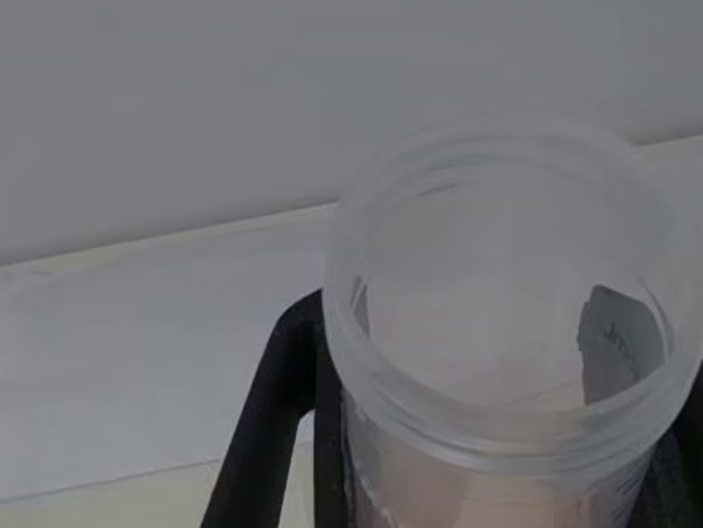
Operator: Depth estimate for the surface at 444,519, please.
(A) 0.178 m
(B) 0.097 m
(C) 0.326 m
(D) 0.598 m
Robot: B
Operator: How far from the camera would you say the surface at 245,371 is?
(A) 0.582 m
(B) 0.111 m
(C) 0.193 m
(D) 0.335 m
Robot: D
Operator: Depth reading at the surface at 259,20?
(A) 0.355 m
(B) 0.164 m
Robot: A
Operator: The surface at 193,21 and the surface at 263,103: distance?
(A) 0.039 m
(B) 0.023 m
Robot: A
Operator: Kindly provide the distance between the surface at 245,371 and the surface at 259,20.
(A) 0.057 m
(B) 0.498 m
(C) 0.117 m
(D) 0.241 m
Robot: C
Operator: Where along the depth axis is the surface at 263,103, counting from the camera?
(A) 1.336 m
(B) 0.707 m
(C) 0.374 m
(D) 0.198 m
Robot: C
